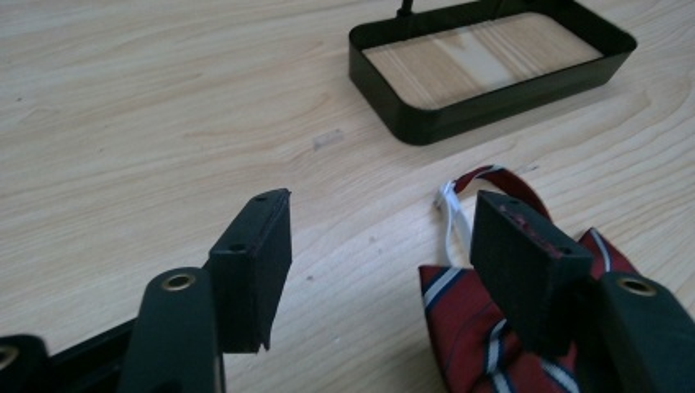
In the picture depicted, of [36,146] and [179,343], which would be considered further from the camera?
[36,146]

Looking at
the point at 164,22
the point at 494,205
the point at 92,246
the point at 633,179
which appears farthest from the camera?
the point at 164,22

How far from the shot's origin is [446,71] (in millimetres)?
260

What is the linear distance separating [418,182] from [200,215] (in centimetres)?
12.4

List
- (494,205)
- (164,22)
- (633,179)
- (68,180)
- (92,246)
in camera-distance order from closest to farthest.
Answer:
(494,205) < (92,246) < (68,180) < (633,179) < (164,22)

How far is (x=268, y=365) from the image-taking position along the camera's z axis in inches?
5.97

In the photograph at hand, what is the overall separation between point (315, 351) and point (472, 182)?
0.131 m

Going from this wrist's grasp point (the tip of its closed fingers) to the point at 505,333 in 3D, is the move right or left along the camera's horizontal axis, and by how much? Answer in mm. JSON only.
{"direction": "right", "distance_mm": 45}

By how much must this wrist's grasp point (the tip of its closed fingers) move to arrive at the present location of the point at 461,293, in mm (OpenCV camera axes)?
(30, 26, 9)

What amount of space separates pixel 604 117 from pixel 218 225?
0.270m

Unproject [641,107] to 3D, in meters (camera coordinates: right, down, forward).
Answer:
(0.217, -0.066, 0.261)

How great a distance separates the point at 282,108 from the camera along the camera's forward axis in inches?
9.49

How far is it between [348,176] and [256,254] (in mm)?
143

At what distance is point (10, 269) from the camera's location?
0.554 ft

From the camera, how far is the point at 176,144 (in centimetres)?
21.8

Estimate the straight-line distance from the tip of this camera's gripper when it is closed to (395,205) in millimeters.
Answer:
90

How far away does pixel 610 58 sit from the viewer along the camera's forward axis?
0.245 metres

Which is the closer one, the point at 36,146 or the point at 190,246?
the point at 190,246

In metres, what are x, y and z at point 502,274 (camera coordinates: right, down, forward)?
(0.038, 0.019, 0.087)

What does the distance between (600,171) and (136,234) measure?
0.274 metres

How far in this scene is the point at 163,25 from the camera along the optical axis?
0.291 m

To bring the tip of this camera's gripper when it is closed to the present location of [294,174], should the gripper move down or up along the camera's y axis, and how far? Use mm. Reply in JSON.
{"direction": "up", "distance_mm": 21}

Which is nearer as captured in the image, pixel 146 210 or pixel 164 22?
pixel 146 210

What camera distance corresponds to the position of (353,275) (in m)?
0.176

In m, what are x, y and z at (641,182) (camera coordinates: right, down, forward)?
(0.183, -0.009, 0.219)

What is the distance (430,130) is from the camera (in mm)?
216

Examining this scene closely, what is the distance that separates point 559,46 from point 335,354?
292 millimetres
